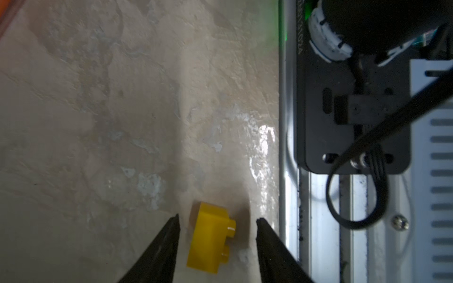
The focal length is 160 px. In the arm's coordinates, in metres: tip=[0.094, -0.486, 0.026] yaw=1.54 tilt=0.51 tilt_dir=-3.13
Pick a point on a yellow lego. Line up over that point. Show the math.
Yellow lego: at (214, 226)
Going straight down, the gripper lands at: (218, 229)
Offset right in the image ≈ -0.002 m
Offset up in the image ≈ 0.002 m
Image right, in the arm's axes = (cos(yaw), sin(yaw)) = (cos(1.54), sin(1.54)) = (0.031, 1.000)
Image up, in the arm's axes = (-sin(yaw), cos(yaw)) = (-1.000, 0.031)
Move = offset right × image right + offset up × image up = -0.002 × (0.031, 1.000) + 0.002 × (-1.000, 0.031) = (-0.002, -0.002) m
Target = tip + move = (0.094, -0.486) + (-0.002, -0.002) = (0.092, -0.488) m
Distance to move = √((-0.002)² + (-0.002)²) = 0.003 m
Lined up to begin with (within 0.02 m)? 0.003 < 0.02, so yes
